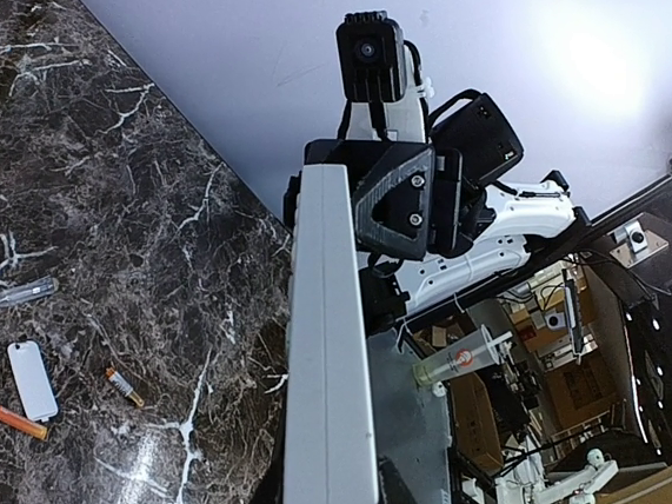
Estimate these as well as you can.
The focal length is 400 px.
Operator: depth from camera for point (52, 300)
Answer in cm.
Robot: Approximately 28.0 cm.
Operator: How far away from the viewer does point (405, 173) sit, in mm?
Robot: Approximately 198 mm.
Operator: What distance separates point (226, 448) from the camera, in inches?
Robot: Around 14.2 in.
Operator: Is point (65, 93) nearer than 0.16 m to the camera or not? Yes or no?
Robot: no
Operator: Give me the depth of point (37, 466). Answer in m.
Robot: 0.202 m, roughly.
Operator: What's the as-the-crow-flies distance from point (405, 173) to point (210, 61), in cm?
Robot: 55.7 cm
